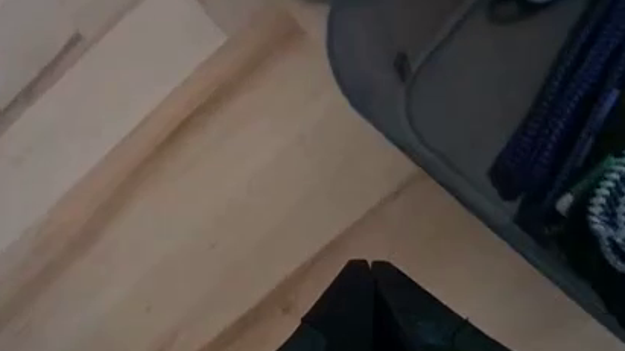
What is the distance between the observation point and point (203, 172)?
0.694 ft

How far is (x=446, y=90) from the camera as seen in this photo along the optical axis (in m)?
0.185

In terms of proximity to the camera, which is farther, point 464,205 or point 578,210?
point 464,205

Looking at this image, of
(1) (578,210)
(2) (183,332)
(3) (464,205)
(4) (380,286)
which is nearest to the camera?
(4) (380,286)

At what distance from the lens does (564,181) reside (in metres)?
0.152

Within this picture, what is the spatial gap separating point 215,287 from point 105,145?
0.268 ft

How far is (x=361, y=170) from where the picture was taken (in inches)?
7.70

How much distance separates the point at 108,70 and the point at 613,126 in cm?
20.3

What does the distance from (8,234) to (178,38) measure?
0.123m

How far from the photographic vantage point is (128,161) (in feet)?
0.723

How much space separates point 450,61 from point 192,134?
0.110m

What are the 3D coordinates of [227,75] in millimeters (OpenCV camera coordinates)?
(-36, -42, 212)

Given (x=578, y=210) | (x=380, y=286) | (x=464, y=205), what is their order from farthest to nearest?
(x=464, y=205), (x=578, y=210), (x=380, y=286)

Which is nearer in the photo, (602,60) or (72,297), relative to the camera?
(602,60)

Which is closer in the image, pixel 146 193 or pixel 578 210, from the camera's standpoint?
pixel 578 210

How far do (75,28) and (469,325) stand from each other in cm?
22.6

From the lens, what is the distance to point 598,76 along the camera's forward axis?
15.2 centimetres

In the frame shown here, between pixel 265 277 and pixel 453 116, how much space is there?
98mm

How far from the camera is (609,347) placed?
0.557ft

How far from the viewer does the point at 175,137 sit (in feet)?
0.708

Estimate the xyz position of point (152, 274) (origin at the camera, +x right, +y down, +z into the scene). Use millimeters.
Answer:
(-69, 43, 214)

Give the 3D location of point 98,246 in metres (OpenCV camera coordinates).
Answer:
(-0.096, 0.032, 0.221)

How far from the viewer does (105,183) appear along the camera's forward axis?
0.222 m
